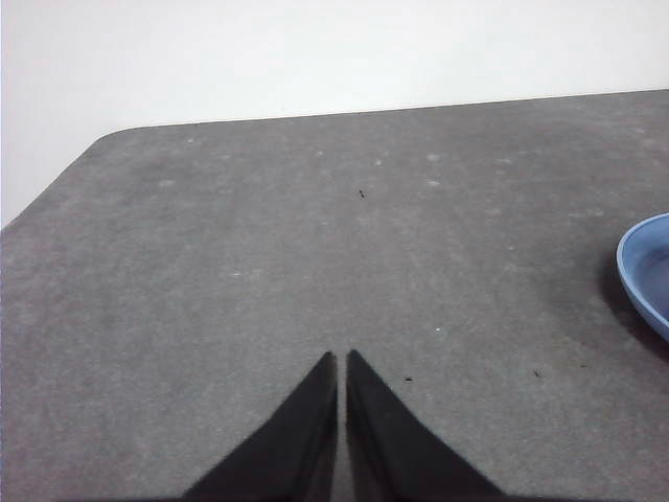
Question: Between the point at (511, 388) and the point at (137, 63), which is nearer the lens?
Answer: point at (511, 388)

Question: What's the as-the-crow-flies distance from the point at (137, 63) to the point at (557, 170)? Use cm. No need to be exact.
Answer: 55

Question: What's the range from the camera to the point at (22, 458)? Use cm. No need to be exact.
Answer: 24

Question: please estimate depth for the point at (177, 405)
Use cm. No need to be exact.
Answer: 27

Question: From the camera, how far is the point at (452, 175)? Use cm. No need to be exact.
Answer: 51

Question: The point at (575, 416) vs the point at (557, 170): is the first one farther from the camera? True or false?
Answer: False

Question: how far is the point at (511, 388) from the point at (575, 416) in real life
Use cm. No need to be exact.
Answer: 3

